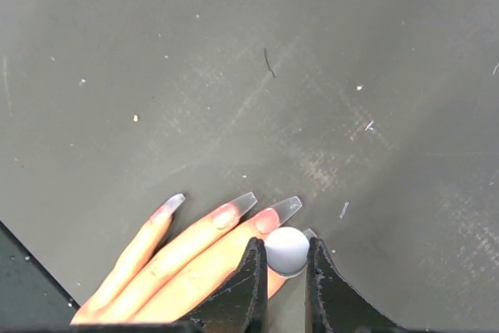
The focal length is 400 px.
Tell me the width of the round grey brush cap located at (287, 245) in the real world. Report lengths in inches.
About 0.5 in
